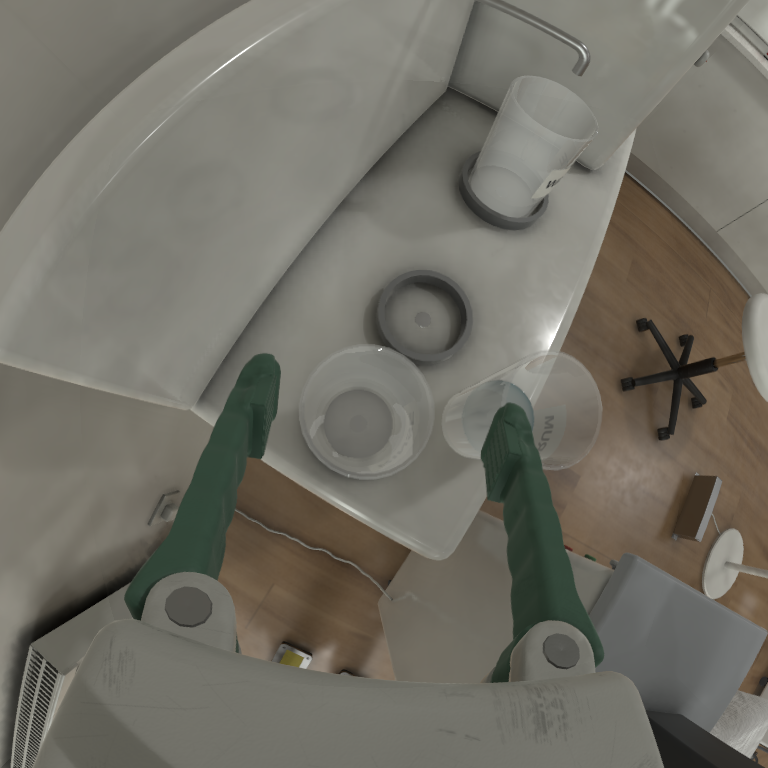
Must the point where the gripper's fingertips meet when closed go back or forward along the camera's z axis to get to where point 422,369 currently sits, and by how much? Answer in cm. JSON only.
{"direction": "forward", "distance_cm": 19.3}

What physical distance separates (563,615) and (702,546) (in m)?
1.824

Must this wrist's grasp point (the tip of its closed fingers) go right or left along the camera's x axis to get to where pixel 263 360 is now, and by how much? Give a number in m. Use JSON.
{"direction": "left", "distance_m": 0.052}

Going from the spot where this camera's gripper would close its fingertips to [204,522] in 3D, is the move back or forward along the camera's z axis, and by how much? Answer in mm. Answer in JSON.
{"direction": "back", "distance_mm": 95}

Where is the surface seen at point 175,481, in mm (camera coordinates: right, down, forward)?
(-452, 212, 738)

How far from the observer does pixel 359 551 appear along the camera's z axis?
1045 mm

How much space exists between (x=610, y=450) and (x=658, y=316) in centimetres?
61.1

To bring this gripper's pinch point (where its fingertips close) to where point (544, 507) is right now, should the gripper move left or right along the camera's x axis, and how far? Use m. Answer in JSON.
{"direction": "right", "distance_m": 0.052}

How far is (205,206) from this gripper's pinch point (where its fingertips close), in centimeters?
15.4

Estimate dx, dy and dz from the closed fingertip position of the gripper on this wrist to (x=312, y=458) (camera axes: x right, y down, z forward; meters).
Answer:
(-0.066, 0.056, 0.170)

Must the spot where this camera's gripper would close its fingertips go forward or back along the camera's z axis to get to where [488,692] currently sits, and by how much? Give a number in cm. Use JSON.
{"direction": "back", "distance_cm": 13.0}

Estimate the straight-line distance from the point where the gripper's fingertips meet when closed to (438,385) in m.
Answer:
0.199

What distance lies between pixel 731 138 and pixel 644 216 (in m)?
0.580

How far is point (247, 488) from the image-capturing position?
1.040 meters

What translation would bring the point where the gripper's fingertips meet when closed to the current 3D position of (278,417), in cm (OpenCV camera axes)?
(-9.8, 1.8, 17.2)

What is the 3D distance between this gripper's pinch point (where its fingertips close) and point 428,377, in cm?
19.8

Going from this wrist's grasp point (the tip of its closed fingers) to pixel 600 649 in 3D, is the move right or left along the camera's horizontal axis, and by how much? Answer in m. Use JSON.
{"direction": "right", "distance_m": 0.050}

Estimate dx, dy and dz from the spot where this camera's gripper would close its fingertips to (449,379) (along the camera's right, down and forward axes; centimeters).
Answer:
(6.3, -1.7, 19.4)

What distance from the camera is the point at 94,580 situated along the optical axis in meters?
0.525

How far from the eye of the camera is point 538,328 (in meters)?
0.389
